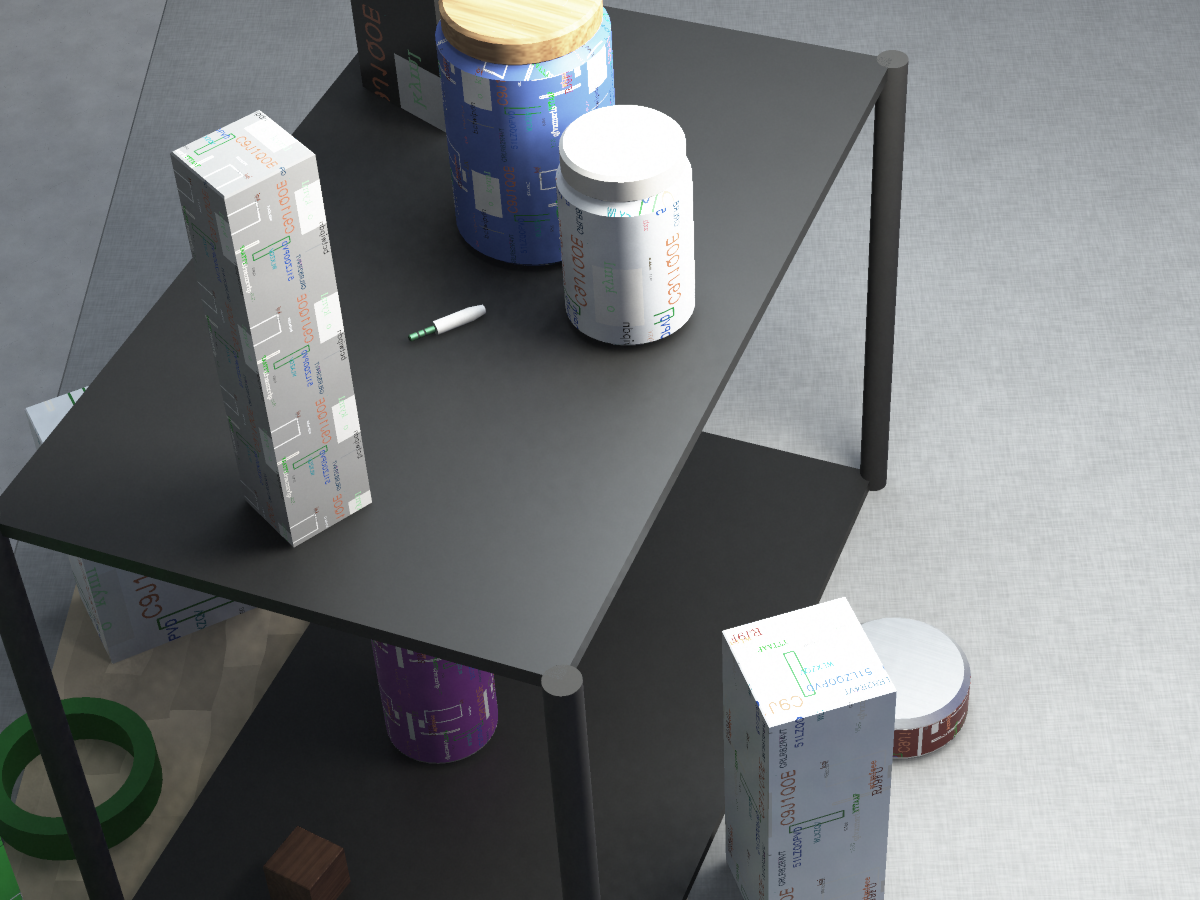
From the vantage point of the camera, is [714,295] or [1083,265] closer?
[714,295]

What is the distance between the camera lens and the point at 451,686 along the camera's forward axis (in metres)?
1.316

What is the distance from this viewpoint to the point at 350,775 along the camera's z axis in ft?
4.469

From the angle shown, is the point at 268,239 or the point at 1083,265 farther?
the point at 1083,265

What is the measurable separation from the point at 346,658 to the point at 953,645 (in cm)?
36.4

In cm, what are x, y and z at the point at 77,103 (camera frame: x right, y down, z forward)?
(-71.5, -47.4, 322.2)

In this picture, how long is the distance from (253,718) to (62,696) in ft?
0.408

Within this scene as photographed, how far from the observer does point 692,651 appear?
1418 mm

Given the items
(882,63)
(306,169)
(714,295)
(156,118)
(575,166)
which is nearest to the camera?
(306,169)

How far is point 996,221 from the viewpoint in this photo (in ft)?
5.618

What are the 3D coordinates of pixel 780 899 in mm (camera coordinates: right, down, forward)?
(95, 237, 1239)

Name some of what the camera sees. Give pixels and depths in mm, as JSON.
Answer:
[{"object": "plug", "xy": [450, 322], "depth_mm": 1147}, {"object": "jar", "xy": [626, 225], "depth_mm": 1078}]

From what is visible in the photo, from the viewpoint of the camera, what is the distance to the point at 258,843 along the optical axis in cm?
133.0

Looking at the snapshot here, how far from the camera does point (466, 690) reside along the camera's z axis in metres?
1.325

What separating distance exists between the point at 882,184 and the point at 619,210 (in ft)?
1.037

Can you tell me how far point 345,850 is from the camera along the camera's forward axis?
1.324 meters

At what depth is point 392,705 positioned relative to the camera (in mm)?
1339

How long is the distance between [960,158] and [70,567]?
0.725m
